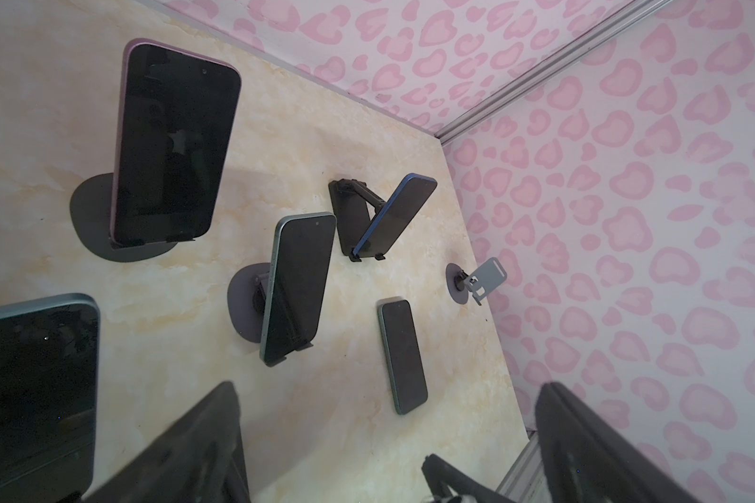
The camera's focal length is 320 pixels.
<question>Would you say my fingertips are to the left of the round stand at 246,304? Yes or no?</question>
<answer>no</answer>
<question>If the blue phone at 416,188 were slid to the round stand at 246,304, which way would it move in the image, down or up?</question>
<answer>down</answer>
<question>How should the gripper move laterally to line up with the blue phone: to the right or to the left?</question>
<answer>right</answer>
